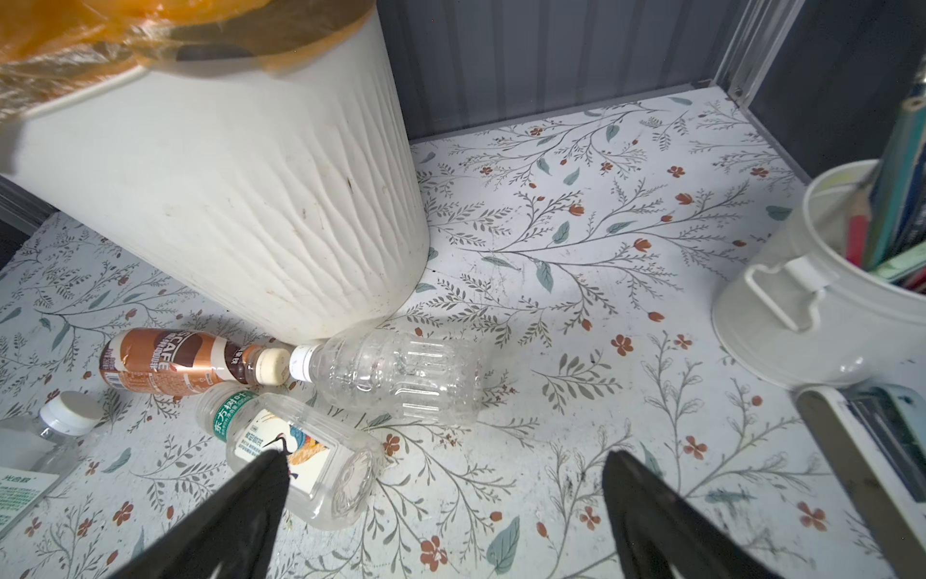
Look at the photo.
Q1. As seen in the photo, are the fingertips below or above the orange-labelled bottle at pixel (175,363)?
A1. below

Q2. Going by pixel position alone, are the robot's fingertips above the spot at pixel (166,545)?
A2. yes

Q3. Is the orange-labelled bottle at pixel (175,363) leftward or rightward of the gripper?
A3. left

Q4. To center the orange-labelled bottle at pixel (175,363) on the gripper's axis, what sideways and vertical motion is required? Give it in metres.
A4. 0.237 left, then 0.102 down

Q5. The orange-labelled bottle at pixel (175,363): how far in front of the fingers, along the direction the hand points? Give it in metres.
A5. 0.168

